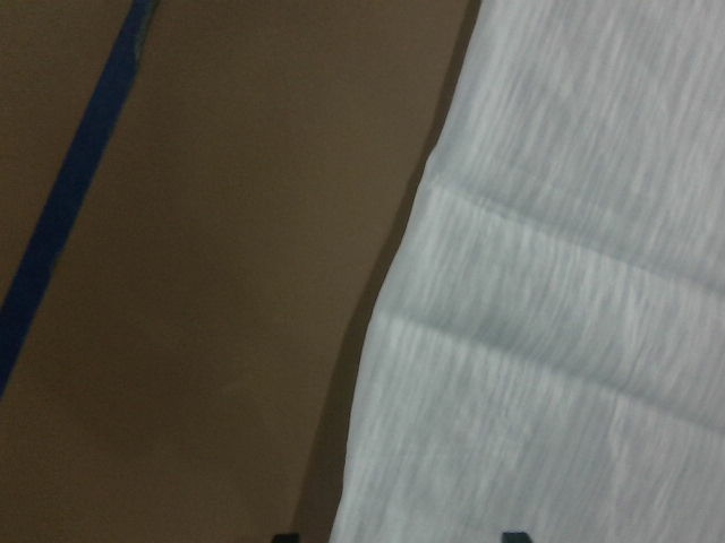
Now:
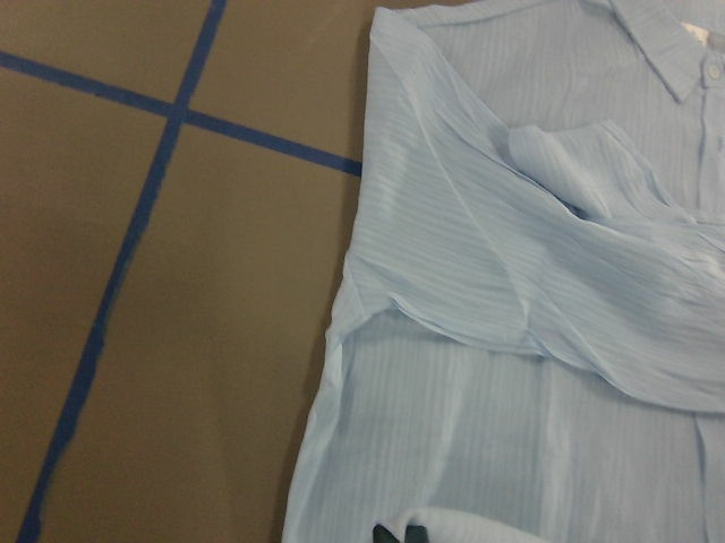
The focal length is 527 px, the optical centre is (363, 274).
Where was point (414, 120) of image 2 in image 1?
out of view
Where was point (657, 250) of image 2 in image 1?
out of view
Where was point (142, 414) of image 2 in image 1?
out of view
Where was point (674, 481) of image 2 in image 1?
out of view
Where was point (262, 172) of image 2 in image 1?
out of view
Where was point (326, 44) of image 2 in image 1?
out of view
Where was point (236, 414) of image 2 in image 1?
out of view
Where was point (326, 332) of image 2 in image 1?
out of view
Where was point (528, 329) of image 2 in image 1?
out of view
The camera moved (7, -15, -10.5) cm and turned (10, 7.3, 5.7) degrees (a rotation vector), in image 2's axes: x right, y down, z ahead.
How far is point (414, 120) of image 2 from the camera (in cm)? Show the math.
In image 1: out of view, so can't triangulate
Depth by eye ≈ 35.9 cm
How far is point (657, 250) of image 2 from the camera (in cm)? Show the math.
In image 1: out of view, so can't triangulate
Depth by eye ≈ 37.0 cm
